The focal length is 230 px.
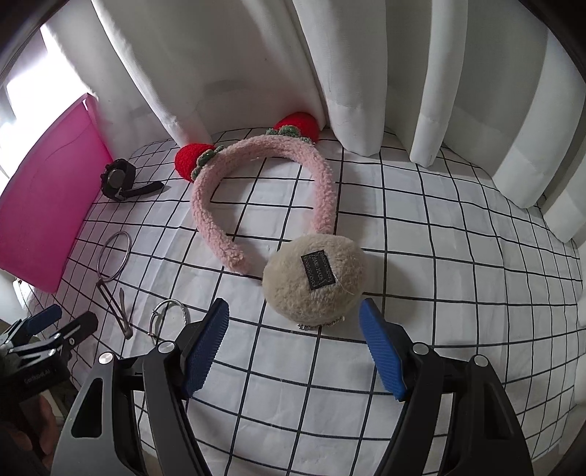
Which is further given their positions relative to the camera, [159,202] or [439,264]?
[159,202]

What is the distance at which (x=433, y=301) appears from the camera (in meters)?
0.156

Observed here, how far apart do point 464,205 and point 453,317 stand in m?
0.129

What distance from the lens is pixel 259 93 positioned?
9.66 inches

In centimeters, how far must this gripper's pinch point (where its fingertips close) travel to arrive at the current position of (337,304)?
2.7

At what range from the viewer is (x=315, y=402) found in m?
0.134

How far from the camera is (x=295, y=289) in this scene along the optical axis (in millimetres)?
138

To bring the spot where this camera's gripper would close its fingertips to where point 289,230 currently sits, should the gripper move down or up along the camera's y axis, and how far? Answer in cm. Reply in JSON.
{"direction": "up", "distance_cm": 5.4}

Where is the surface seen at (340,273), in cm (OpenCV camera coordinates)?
(2.9, 1.5, 13.8)

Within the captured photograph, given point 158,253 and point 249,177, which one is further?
point 249,177

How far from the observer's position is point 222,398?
0.461 feet

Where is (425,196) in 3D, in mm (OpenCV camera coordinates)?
(141, -57, 206)

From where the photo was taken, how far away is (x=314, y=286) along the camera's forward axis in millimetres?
136

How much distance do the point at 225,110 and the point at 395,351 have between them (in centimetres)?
35.8

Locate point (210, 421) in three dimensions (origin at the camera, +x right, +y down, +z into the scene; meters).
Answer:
(-0.066, 0.136, 0.131)

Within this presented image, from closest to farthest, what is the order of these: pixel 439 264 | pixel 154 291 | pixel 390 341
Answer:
pixel 390 341
pixel 439 264
pixel 154 291

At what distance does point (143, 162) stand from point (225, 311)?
1.220 feet

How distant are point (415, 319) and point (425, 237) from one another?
0.078 metres

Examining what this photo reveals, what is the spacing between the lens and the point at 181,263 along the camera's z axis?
204 millimetres

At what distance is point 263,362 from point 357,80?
25.8cm

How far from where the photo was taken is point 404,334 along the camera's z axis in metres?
0.081

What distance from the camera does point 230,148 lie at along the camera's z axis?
0.758 ft

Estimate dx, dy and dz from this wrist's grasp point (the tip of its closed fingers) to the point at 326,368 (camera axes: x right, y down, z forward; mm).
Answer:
(23, 50, 16)

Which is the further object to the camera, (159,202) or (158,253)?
(159,202)

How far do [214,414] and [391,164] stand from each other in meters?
0.306

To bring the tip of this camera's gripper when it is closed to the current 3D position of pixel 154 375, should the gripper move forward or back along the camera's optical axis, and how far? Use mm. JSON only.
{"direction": "back", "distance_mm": 74}

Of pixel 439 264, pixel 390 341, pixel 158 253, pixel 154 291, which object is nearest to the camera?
pixel 390 341
